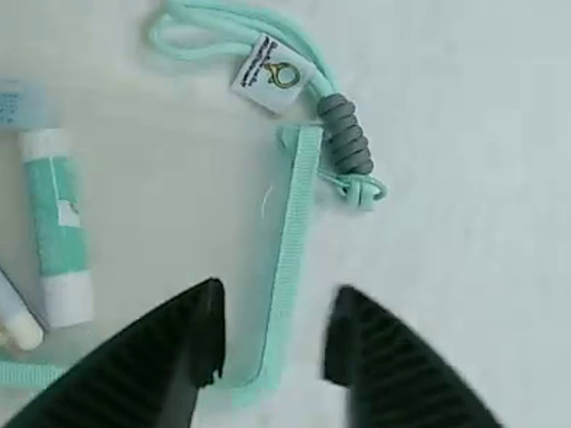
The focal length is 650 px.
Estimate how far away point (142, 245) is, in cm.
31.5
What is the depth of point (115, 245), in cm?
31.5
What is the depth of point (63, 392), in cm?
9.7
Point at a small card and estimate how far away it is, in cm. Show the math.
Position in the image: (276, 73)
Edge pixels: (258, 102), (290, 49)
Apparent span = √((290 - 258)² + (102 - 49)²) = 62 px
Physical span ≈ 3.0 cm
Depth = focal length · physical span / apparent span = 650 · 3.0 / 62 = 31.5 cm
